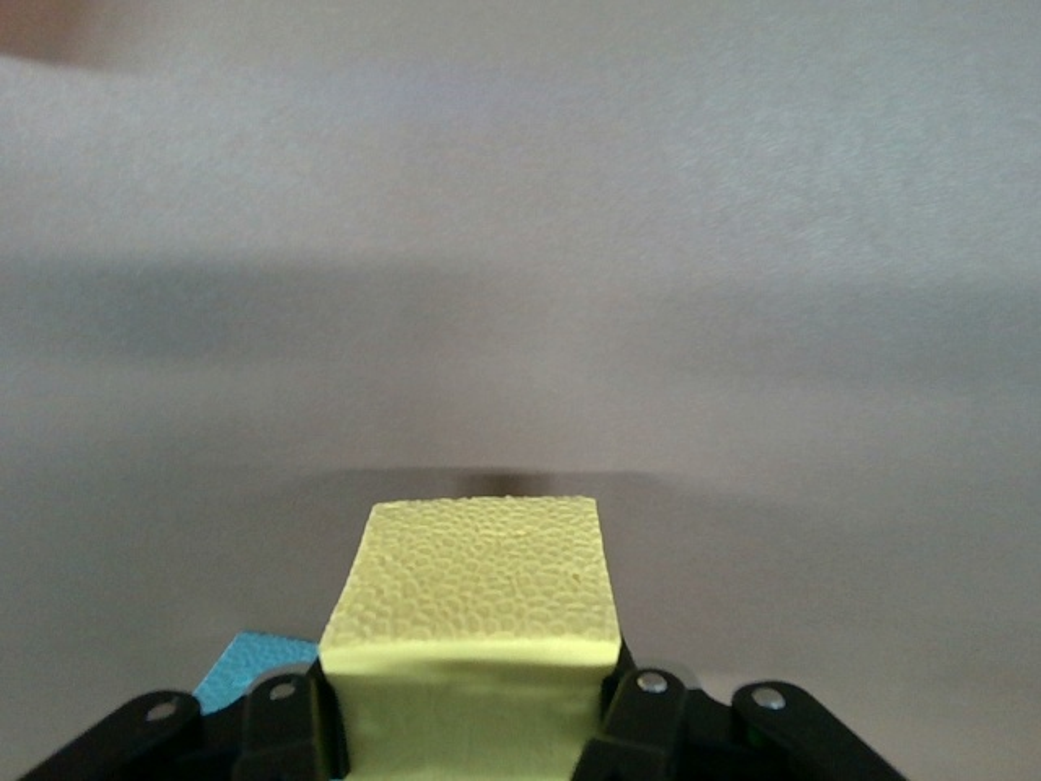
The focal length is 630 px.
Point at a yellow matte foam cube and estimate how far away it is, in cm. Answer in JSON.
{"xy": [472, 643], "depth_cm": 11.9}
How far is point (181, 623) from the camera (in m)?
0.219
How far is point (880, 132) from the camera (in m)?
0.176
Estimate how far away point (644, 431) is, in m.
0.199
